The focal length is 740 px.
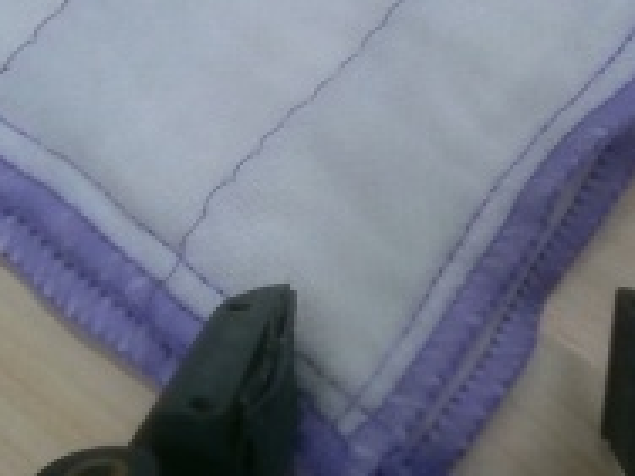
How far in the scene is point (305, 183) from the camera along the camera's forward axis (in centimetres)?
12.6

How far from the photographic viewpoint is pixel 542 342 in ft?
0.371

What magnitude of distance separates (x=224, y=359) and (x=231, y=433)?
1.1cm

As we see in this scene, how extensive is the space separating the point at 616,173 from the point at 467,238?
0.029 metres

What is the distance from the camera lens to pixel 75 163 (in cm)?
13.1

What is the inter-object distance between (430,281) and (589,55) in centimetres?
5.2

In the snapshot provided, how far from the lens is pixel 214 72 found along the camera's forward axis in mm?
137

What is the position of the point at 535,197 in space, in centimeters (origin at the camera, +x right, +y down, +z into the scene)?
(3.6, -0.7, 12.0)

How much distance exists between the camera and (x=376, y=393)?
10.7 centimetres

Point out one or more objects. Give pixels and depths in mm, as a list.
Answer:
- cloth [312, 75]: 135 mm

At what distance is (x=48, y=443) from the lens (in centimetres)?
11.2

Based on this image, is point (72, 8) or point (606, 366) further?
point (72, 8)

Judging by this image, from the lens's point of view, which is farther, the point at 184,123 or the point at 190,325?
the point at 184,123

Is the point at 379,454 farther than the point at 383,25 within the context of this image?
No

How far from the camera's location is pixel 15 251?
126 millimetres

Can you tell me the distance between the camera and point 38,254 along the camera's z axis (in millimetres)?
125

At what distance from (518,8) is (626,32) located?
0.066 feet

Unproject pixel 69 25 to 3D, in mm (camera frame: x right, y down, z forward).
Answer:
(-45, -39, 142)
